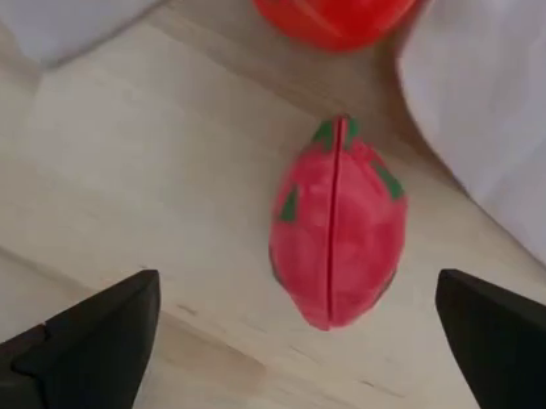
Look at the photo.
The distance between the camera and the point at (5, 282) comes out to 189 mm.
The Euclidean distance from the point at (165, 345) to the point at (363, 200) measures 120 mm.
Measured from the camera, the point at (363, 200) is 136 mm away.
